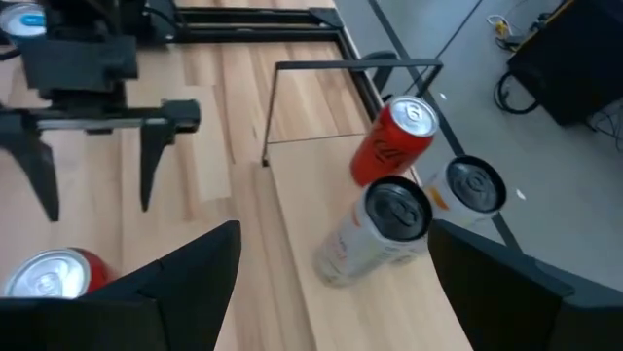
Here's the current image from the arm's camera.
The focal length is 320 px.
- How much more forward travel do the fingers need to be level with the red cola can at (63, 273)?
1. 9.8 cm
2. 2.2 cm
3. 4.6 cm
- 1. 9.8 cm
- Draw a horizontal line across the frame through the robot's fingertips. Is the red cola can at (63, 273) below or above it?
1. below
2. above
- 1. below
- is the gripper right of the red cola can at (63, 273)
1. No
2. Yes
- 2. Yes
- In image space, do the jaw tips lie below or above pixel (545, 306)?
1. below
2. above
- 2. above
